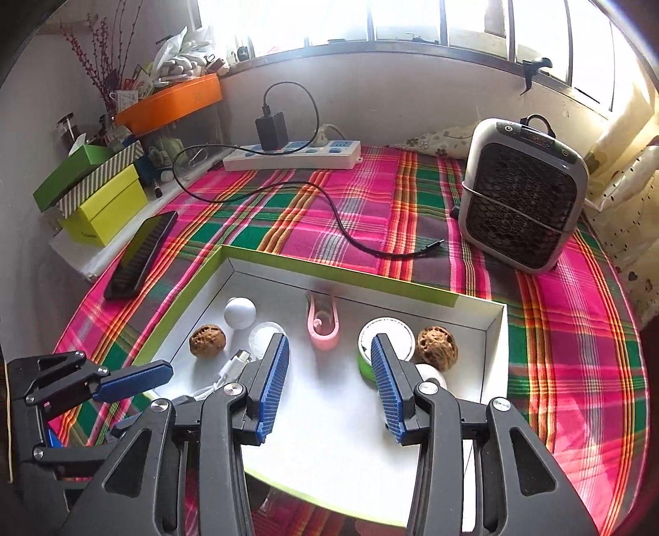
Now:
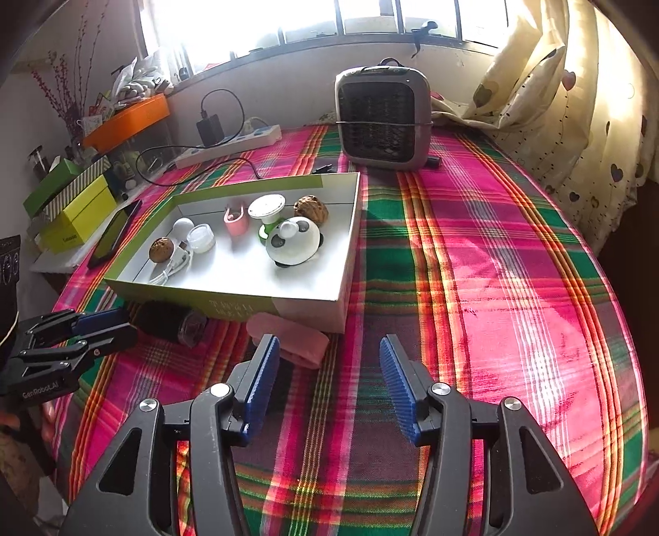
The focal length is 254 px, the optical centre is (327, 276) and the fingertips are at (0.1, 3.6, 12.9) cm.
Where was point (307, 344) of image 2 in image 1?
out of view
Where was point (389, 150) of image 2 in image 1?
[522, 249]
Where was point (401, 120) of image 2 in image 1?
[551, 221]
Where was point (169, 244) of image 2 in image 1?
[221, 341]
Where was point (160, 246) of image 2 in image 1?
[208, 345]
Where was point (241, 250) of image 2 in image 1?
[331, 382]
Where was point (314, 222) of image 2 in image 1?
[443, 374]
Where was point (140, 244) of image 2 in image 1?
[177, 317]
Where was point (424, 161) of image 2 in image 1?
[551, 267]
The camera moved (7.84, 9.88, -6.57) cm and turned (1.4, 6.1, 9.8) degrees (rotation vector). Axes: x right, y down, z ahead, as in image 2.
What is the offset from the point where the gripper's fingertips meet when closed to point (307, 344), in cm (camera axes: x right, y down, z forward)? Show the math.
In image 1: out of view, so can't triangulate
Depth ≈ 13.3 cm
Right of the camera = (x - centre x) × depth / focal length = (307 - 327) × 13.3 / 254 = -1.0 cm
Down from the camera = (y - centre y) × depth / focal length = (344 - 276) × 13.3 / 254 = 3.6 cm
Offset = (right, down, depth) - fingertips = (-1.0, 3.6, 13.3) - (0.1, 3.6, 12.9) = (-1.1, 0.0, 0.4) cm
Between the fingers? yes
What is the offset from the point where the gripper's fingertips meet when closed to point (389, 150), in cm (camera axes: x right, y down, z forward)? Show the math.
In image 1: (522, 249)
Lens distortion: too large to triangulate
Depth ≈ 26.6 cm
Right of the camera ≈ 7.2 cm
Down from the camera ≈ -14.8 cm
Offset = (right, down, depth) - fingertips = (7.2, -14.8, 26.6) - (0.1, 3.6, 12.9) = (7.1, -18.4, 13.7) cm
Between the fingers? no
